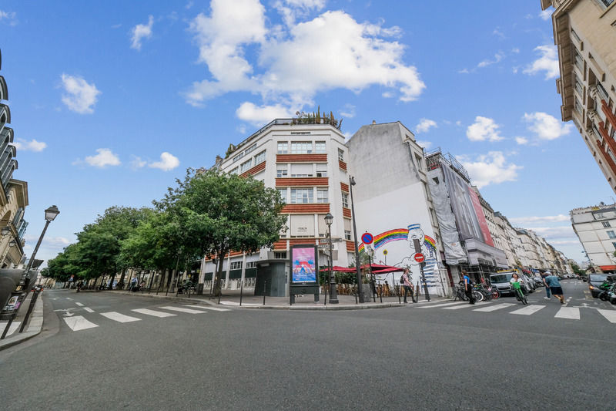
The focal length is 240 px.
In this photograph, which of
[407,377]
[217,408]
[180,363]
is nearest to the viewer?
[217,408]

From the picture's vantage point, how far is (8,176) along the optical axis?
1515 centimetres

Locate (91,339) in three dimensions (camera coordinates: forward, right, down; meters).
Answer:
(5.42, -4.90, 3.03)

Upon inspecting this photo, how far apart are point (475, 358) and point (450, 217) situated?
2450 cm

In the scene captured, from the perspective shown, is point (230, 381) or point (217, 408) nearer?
point (217, 408)

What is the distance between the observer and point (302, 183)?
2736cm

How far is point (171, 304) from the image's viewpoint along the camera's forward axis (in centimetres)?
1295

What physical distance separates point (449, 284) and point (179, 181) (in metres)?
26.5

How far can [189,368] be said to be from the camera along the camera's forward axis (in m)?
3.42

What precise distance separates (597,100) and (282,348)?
2504cm

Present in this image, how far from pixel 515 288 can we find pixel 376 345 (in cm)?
1175

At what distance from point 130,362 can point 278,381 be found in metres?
2.61

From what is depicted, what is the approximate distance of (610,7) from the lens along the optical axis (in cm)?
1232

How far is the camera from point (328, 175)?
27969 millimetres

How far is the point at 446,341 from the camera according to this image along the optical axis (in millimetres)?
4645

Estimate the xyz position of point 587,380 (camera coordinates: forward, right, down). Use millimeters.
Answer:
(2727, 3182, 1987)

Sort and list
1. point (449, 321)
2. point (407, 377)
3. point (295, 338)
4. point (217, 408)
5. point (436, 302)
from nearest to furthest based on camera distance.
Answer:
1. point (217, 408)
2. point (407, 377)
3. point (295, 338)
4. point (449, 321)
5. point (436, 302)

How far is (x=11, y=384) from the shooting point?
305 cm

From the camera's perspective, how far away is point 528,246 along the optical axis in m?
72.3

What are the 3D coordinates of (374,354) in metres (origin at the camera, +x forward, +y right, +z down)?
(3.87, 1.07, 2.40)

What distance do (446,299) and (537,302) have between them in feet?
15.6

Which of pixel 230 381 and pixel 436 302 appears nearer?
pixel 230 381

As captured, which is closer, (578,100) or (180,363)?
(180,363)
